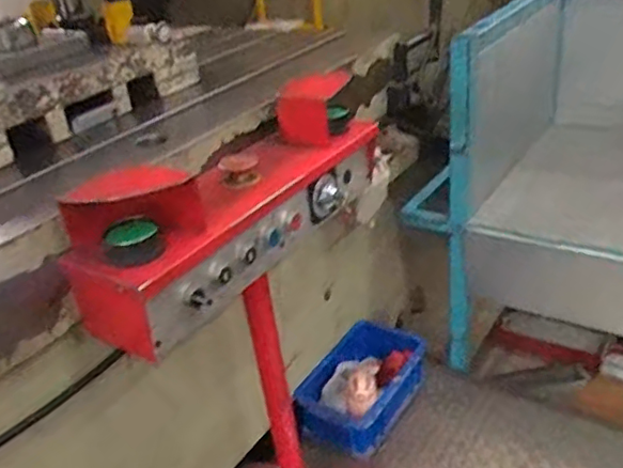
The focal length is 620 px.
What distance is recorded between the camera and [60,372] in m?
0.842

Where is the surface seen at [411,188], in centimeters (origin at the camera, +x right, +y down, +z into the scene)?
(25.2, -11.4, 158.7)

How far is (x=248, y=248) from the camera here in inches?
34.61

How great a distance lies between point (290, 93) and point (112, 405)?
0.609m

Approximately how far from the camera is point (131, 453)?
1044 millimetres

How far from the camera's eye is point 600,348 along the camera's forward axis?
1.754 meters

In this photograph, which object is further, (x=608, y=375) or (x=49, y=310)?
(x=608, y=375)

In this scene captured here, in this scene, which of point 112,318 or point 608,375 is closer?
point 112,318

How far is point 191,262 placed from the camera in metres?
0.776

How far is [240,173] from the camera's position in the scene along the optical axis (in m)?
0.935

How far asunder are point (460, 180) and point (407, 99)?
0.228m

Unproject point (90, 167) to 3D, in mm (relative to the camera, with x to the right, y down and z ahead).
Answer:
(-338, -102, 946)

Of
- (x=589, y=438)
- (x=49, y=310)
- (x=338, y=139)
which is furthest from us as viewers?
(x=589, y=438)

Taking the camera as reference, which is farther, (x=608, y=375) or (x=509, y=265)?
(x=608, y=375)

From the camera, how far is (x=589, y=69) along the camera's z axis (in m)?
1.733

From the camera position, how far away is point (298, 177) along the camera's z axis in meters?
0.929

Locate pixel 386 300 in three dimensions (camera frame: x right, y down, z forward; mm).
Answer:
(211, 189, 1769)

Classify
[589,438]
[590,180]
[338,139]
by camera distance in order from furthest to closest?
[590,180] > [589,438] > [338,139]

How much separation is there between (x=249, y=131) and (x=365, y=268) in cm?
68.2

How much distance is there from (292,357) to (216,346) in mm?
310

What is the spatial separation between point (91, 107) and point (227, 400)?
591 millimetres

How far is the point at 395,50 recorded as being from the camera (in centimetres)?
141.1

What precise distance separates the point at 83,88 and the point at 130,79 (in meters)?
0.104
